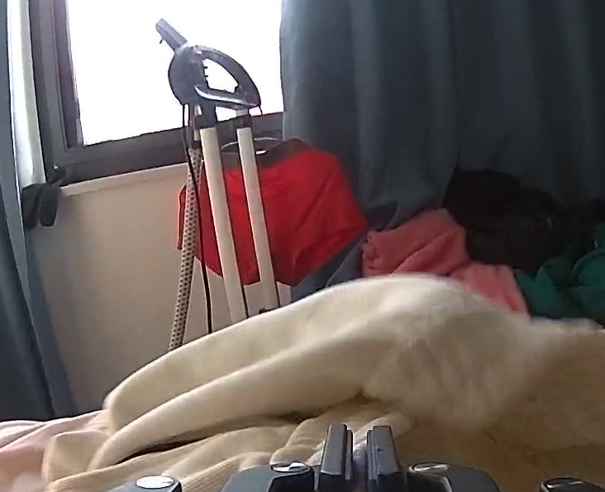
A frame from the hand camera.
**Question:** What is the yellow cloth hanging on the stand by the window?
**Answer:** The cloth hanging on the stand is red, not yellow, and it looks like a garment.

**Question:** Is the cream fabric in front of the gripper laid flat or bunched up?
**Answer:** Bunched up

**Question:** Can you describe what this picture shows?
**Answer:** A gripper faces a rumpled cream fabric, with piled clothes, a stand holding a red garment, and a window with blue-grey curtains behind it.

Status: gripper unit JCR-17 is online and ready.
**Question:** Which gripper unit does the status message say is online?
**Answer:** JCR-17

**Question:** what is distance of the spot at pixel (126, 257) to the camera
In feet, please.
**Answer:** 5.3

